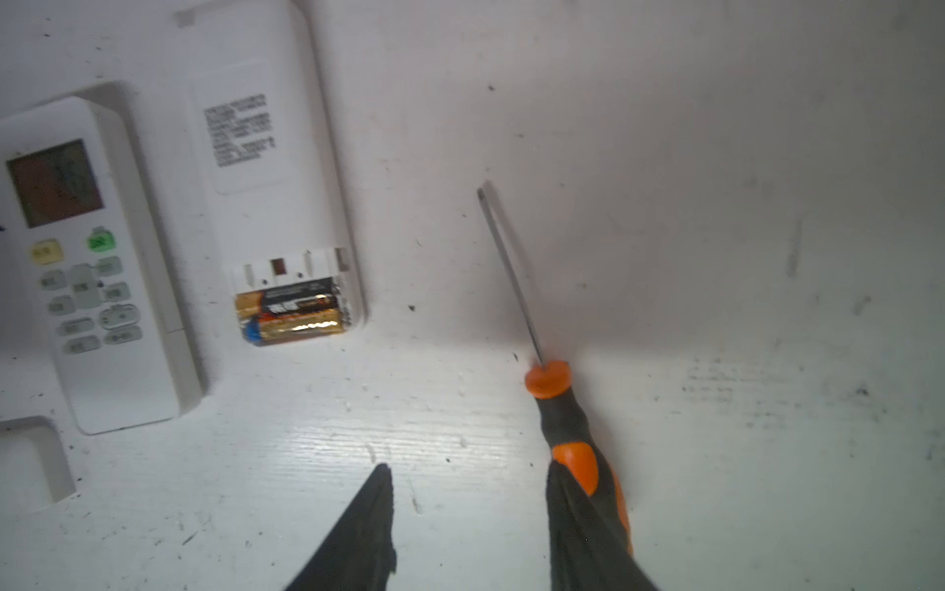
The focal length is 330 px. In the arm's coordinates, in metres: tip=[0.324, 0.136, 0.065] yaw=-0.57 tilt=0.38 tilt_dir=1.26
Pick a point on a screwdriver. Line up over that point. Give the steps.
Screwdriver: at (576, 452)
Going straight down, the gripper lands at: (479, 399)
Offset right in the image ≈ 0.038 m
Offset up in the image ≈ -0.010 m
Image right, in the arm's axes = (cos(yaw), sin(yaw)) = (cos(-0.57), sin(-0.57)) = (0.842, -0.540)
Image up, in the arm's axes = (-sin(yaw), cos(yaw)) = (0.540, 0.842)
Move = offset right · image right + offset up · image up = 0.038 · (0.842, -0.540) + (-0.010) · (0.540, 0.842) = (0.027, -0.029) m
Goal = tip + move = (0.324, 0.136) + (0.027, -0.029) = (0.351, 0.107) m
Length of the move = √(0.027² + (-0.029)²) = 0.040 m
Lined up before the move (within 0.02 m)? 0.040 ≥ 0.02, so no
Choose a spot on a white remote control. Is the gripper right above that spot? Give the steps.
White remote control: at (103, 311)
Going straight down, the gripper lands at: (479, 399)
Offset right in the image ≈ -0.160 m
Offset up in the image ≈ 0.038 m
Image right, in the arm's axes = (cos(yaw), sin(yaw)) = (cos(-0.57), sin(-0.57)) = (0.842, -0.540)
Image up, in the arm's axes = (-sin(yaw), cos(yaw)) = (0.540, 0.842)
Move = offset right · image right + offset up · image up = -0.160 · (0.842, -0.540) + 0.038 · (0.540, 0.842) = (-0.114, 0.118) m
Goal = tip + move = (0.324, 0.136) + (-0.114, 0.118) = (0.210, 0.254) m
Length of the move = √((-0.114)² + 0.118²) = 0.164 m
Lined up (within 0.02 m)? 0.164 ≥ 0.02, so no
